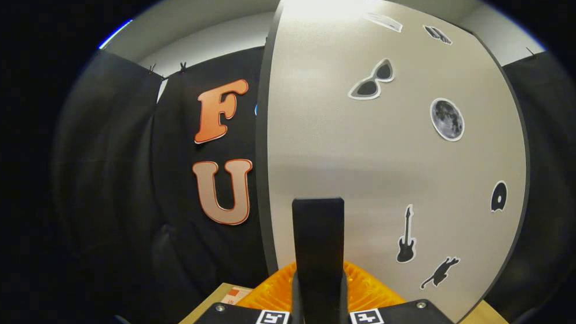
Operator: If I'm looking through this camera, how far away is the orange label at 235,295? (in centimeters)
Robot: The orange label at 235,295 is at a depth of 42.9 cm.
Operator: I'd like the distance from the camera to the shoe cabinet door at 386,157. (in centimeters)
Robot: In this image, the depth of the shoe cabinet door at 386,157 is roughly 14.0 cm.
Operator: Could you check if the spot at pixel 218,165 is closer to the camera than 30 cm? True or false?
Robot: False.
